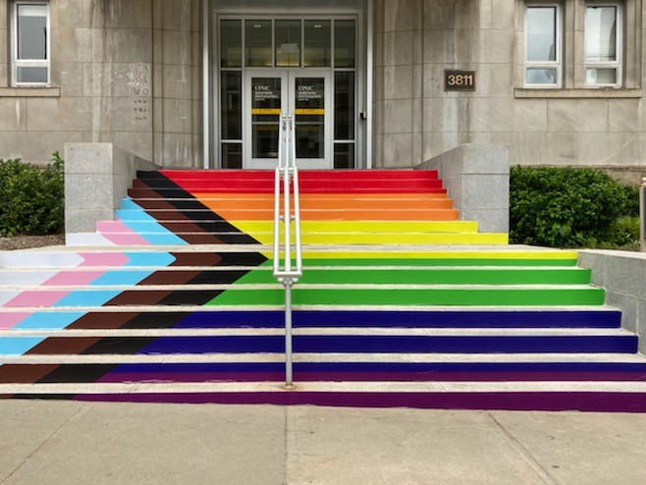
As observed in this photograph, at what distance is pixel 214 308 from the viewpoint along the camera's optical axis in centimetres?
644

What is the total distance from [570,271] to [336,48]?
9.98m

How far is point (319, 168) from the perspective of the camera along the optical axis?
1532 centimetres

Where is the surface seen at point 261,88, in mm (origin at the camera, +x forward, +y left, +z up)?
(15330, 1504, 3764)

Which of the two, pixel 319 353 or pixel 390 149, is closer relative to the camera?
pixel 319 353

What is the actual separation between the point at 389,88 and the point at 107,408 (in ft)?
36.0

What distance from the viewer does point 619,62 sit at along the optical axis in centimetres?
1470

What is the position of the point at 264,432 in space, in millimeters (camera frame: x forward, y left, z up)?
(4709, 436, -1414)

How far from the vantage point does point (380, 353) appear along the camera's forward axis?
19.9 ft

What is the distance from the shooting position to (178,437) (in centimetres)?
459

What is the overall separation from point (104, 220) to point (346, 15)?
8.70m

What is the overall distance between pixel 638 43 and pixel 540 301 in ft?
34.0

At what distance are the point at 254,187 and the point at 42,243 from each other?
3.59 m

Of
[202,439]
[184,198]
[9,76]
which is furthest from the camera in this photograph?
[9,76]

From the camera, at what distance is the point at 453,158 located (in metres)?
10.3

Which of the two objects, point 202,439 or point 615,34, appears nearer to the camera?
point 202,439

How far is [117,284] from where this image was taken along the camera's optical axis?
272 inches

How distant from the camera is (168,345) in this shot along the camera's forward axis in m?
6.01

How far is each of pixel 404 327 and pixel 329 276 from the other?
1.10 meters

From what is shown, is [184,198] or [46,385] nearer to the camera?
[46,385]

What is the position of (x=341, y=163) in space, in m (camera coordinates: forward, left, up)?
(15.53, -0.44, 1.95)

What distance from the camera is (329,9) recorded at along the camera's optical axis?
1502 cm

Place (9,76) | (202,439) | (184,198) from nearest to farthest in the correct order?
(202,439) → (184,198) → (9,76)
